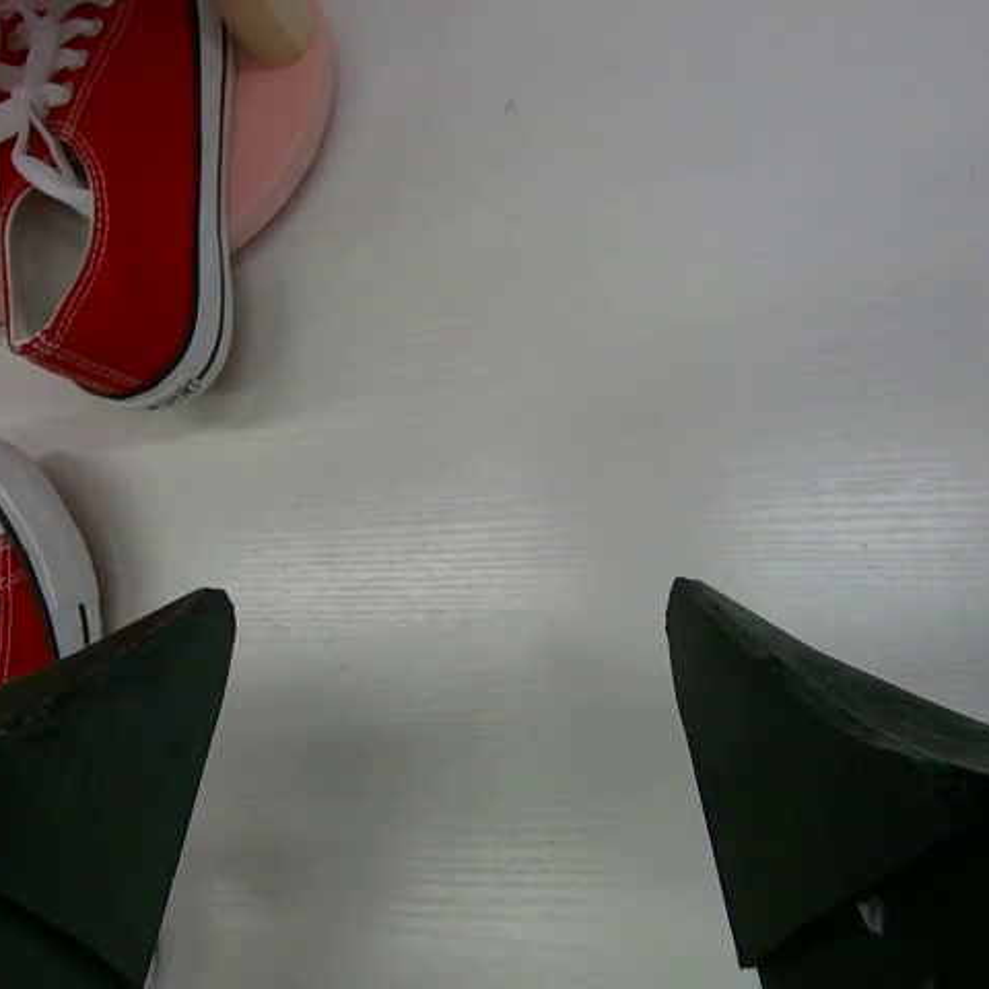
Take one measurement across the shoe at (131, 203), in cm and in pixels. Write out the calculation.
Real size ≈ 7.8 cm
Endpoints: (1, 203), (223, 203)
Apparent size = 223 - 1 = 222 px
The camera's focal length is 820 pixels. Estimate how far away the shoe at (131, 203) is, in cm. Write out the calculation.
Depth = focal length * real size / apparent size = 820 * 7.8 / 222 = 28.8 cm
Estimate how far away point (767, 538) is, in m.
0.292
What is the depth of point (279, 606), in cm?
33.6
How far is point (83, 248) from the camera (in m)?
0.289
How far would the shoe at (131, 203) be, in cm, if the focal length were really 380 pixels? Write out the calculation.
Depth = focal length * real size / apparent size = 380 * 7.8 / 222 = 13.4 cm
